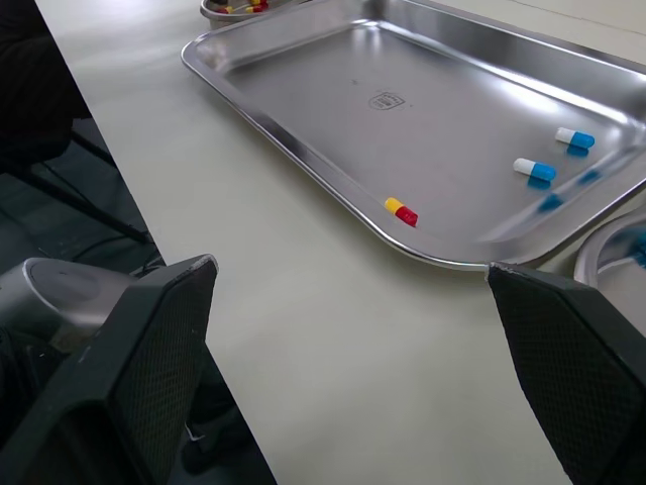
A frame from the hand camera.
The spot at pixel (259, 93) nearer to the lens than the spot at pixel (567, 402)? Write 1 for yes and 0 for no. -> 0
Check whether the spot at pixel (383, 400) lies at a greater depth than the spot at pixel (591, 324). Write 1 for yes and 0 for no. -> 1
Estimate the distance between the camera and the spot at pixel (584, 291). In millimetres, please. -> That's 75 millimeters.
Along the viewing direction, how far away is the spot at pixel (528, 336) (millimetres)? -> The depth is 84 millimeters.
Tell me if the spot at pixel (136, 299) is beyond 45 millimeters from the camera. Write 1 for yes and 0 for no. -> 1
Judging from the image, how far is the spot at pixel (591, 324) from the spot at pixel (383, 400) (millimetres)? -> About 87 millimeters, straight-line.
